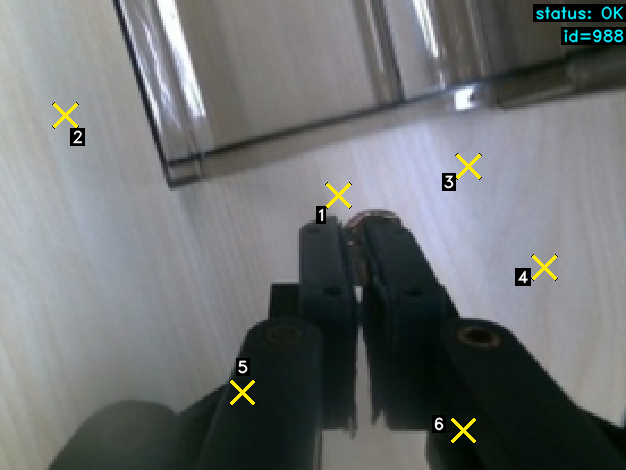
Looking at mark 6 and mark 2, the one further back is mark 2.
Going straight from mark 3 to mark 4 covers 4.2 cm.
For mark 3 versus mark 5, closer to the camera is mark 5.
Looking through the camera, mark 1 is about 15.5 cm away.
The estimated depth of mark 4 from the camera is 15.9 cm.
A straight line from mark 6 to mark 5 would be 3.1 cm long.
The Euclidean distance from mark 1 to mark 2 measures 9.0 cm.
